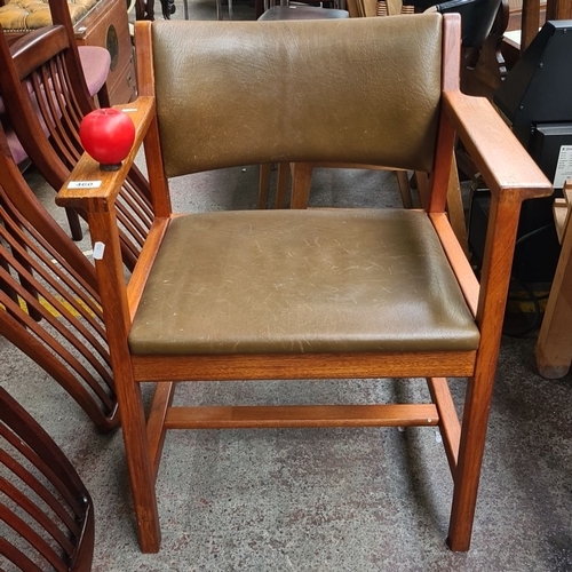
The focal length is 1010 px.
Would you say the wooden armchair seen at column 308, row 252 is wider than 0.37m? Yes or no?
yes

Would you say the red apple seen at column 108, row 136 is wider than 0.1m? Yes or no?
no

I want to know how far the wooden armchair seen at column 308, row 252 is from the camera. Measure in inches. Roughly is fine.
61in

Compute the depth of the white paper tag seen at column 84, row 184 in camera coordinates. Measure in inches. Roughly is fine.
51in

